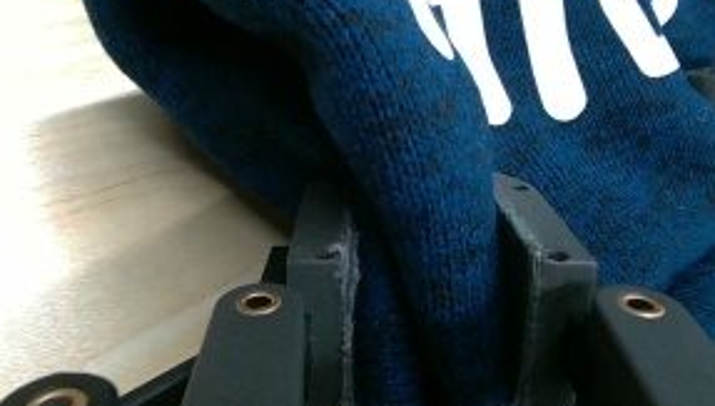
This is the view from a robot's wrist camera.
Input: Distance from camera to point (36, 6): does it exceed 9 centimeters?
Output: yes
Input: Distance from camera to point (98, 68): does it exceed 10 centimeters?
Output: yes
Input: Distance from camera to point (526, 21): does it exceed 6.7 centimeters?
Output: yes
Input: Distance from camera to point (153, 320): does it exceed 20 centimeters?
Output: no
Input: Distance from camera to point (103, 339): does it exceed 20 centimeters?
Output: no
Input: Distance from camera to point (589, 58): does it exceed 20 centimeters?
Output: no
